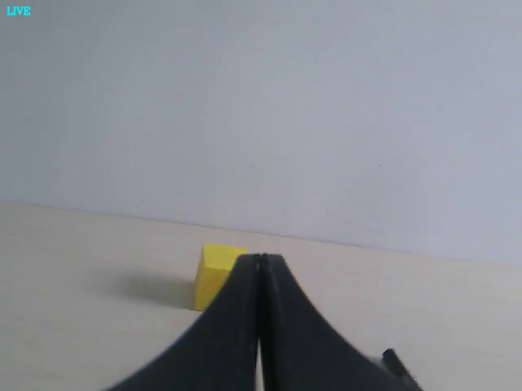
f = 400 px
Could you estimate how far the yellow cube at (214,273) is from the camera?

18.4 inches

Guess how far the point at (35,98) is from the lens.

22.8 inches

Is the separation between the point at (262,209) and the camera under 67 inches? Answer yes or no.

yes

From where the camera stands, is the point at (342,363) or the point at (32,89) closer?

the point at (342,363)

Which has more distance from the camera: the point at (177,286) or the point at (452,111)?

the point at (452,111)

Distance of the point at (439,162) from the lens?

26.9 inches

